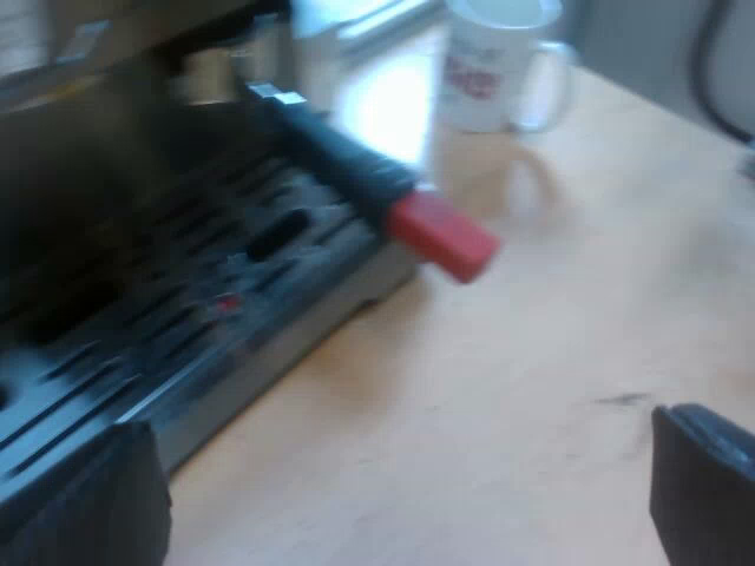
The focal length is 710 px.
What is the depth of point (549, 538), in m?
0.376
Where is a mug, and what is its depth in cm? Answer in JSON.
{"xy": [493, 41], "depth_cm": 53.6}
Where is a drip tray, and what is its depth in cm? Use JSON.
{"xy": [163, 321], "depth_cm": 37.3}
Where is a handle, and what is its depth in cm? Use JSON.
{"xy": [562, 52], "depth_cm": 53.9}
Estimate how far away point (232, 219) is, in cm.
42.6
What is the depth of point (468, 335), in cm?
45.8
